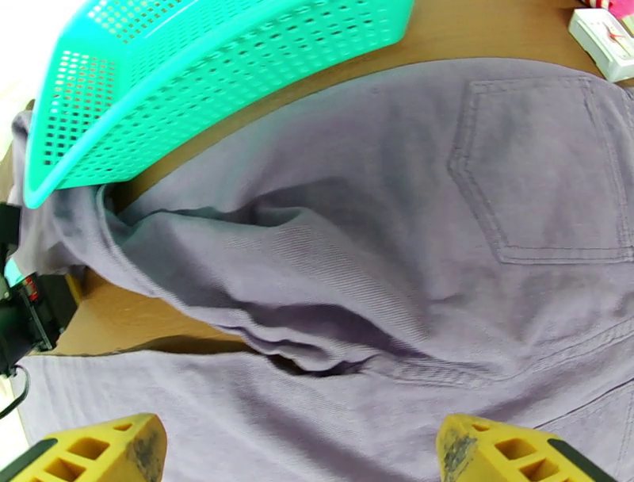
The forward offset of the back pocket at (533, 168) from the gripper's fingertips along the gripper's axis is 12.1cm.
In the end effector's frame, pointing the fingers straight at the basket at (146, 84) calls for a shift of 8.9cm to the left and 10.5cm up.
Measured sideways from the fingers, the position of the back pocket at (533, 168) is 14.0cm to the right.
